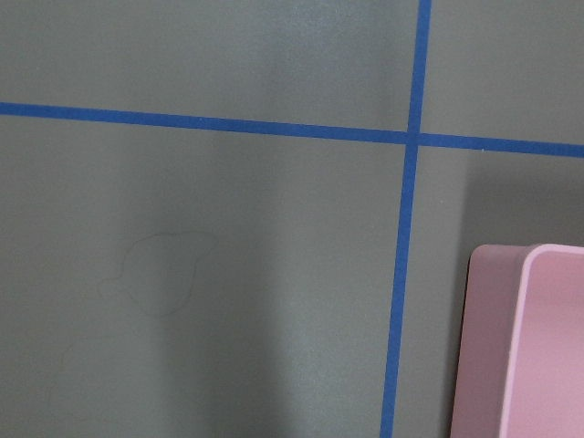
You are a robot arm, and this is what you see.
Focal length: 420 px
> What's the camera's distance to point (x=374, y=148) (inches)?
13.5 inches
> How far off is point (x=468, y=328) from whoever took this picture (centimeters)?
32.4 centimeters
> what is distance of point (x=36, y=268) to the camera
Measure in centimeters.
35.5 centimeters
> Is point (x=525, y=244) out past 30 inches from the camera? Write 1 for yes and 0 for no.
0
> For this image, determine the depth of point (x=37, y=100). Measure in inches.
13.8 inches
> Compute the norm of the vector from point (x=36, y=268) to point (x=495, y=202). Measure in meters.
0.384 meters
